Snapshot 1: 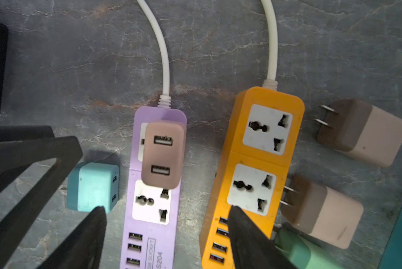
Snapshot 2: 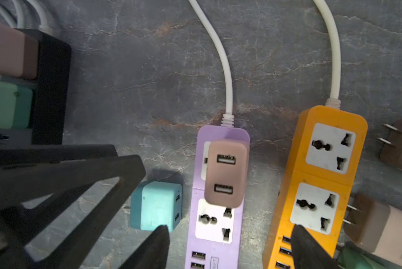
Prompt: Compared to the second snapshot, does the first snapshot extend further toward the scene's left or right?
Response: right

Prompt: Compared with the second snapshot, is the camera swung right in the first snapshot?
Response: yes

